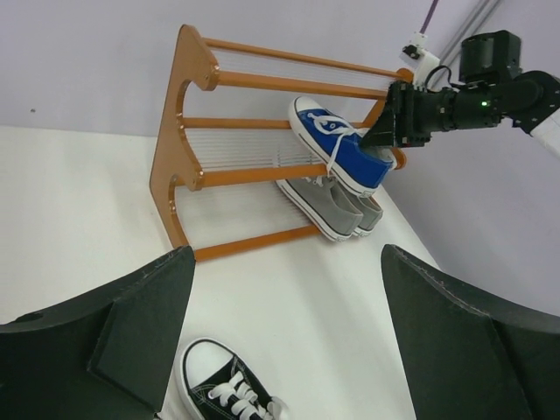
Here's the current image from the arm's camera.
Operator: What's the straight-line gap from fingertip to the black shoe? Reply in plain English.
Robot: I'd put it at 327 millimeters.
